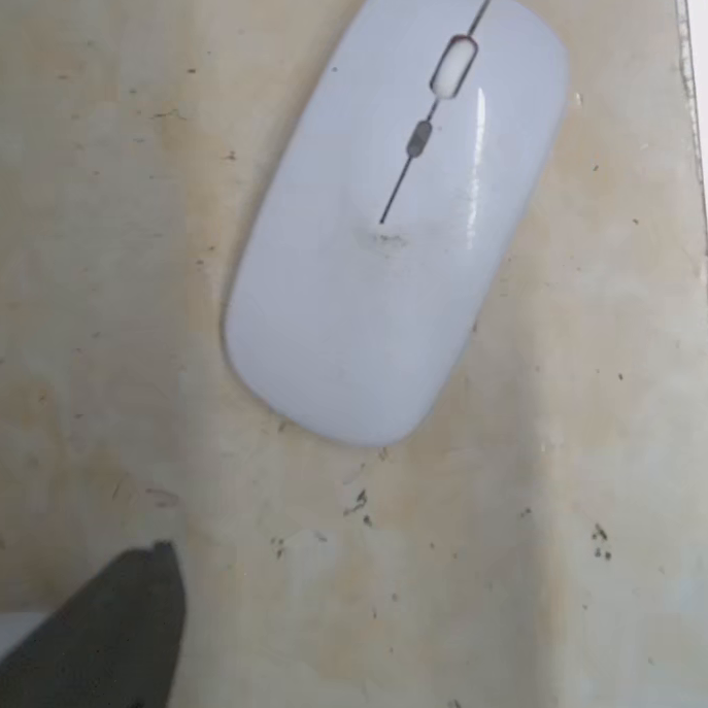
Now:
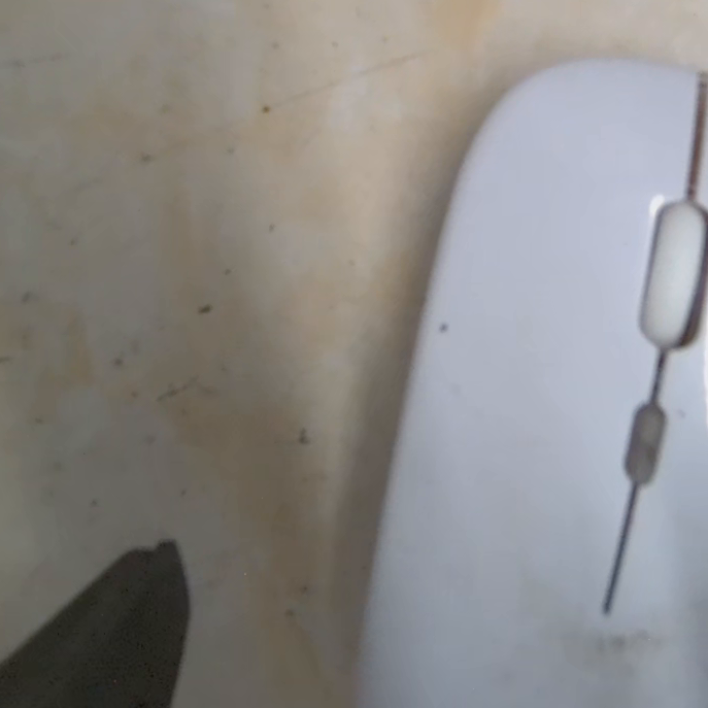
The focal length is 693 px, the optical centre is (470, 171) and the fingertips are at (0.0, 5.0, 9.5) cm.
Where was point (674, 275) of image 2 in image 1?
[452, 67]
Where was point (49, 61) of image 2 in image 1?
out of view
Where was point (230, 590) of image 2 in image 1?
[167, 240]
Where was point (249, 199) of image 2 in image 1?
[232, 14]
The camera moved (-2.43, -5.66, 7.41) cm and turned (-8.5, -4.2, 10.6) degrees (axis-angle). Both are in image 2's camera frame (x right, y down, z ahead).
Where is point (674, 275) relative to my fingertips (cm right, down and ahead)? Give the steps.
In image 1: (452, 67)
Lens distortion: small
Without the rotation = (452, 67) rotated by (8.5, 4.2, -10.6) degrees = (474, -40)
Disparity in y = -40 - 275 = -315 px
Pixels from centre = -40 - 171 = -211 px
Depth = (focal length × move down - pixels from centre × move ahead) / disparity = (693 × (-5.66) - (-211) × 7.41) / (-315) = (-3922.38 - (-1563.51)) / (-315) = -2358.87 / (-315) = 7.5 cm
Right of the camera = (x - centre x) × depth / focal length = (674 - 470) × 7.5 / 693 = 2.2 cm
Down from the camera = (y - centre y) × depth / focal length = (275 - 171) × 7.5 / 693 = 1.1 cm
Offset = (right, down, depth) - fingertips = (2.2, 1.1, 7.5) - (0.0, 5.0, 9.5) = (2.2, -3.9, -2.0) cm
Between the fingers? no
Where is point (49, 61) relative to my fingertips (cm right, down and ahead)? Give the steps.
In image 1: out of view, so can't triangulate
Estimated depth ≈ 10.0 cm
Right of the camera = (x - centre x) × depth / focal length = (49 - 470) × 10.0 / 693 = -6.1 cm
Down from the camera = (y - centre y) × depth / focal length = (61 - 171) × 10.0 / 693 = -1.6 cm
Offset = (right, down, depth) - fingertips = (-6.1, -1.6, 10.0) - (0.0, 5.0, 9.5) = (-6.1, -6.6, 0.5) cm
Between the fingers? no
